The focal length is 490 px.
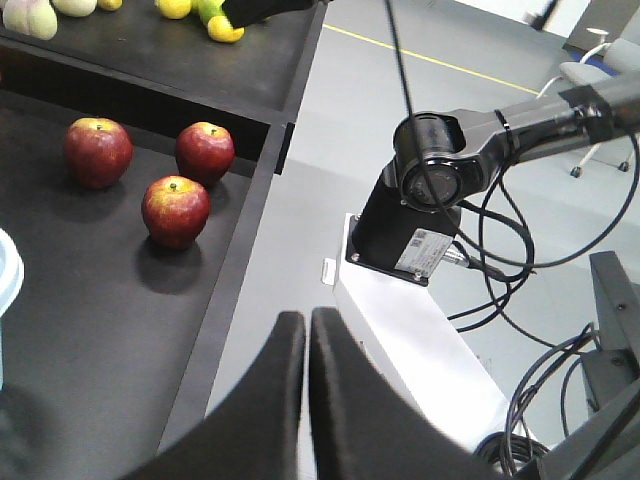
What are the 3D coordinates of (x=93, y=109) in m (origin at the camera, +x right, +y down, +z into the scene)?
(-0.324, -0.166, 0.737)

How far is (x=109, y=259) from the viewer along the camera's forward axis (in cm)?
54.3

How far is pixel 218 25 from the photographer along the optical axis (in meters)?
1.046

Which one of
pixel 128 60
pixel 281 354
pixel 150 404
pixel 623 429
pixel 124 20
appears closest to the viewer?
pixel 281 354

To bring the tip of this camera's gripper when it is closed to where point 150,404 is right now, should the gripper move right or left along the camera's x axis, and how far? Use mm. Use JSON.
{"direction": "left", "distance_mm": 139}

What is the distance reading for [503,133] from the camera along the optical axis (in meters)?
0.443

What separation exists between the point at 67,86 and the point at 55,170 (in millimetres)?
158

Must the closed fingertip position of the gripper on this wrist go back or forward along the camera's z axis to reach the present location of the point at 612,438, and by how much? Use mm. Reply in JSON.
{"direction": "forward", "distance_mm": 164}

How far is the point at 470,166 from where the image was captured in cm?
42.9

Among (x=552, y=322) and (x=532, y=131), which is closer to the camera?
(x=532, y=131)

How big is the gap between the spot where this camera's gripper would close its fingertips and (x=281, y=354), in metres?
0.028

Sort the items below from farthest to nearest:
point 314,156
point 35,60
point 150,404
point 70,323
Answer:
1. point 314,156
2. point 35,60
3. point 70,323
4. point 150,404

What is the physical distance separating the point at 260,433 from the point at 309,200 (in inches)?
73.39

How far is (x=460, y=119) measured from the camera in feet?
1.541

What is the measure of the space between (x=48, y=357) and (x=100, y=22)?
771mm

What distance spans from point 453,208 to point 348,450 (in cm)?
43.4

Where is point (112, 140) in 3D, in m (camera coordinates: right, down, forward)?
(-0.235, -0.095, 0.584)

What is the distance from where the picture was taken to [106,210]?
59.9cm

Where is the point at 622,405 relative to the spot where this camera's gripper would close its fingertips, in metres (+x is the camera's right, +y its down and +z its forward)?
(0.174, 0.073, 0.158)

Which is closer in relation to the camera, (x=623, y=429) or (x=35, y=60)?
(x=623, y=429)

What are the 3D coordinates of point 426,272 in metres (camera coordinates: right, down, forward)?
(0.121, 0.055, 0.521)

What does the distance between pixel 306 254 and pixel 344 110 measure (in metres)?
1.194

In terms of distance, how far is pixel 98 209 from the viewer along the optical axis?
59.8 centimetres

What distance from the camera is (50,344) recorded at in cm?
44.7

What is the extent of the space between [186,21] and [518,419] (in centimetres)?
102.8

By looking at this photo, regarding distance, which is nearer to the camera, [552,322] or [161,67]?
[161,67]

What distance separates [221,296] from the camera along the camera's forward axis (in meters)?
0.458
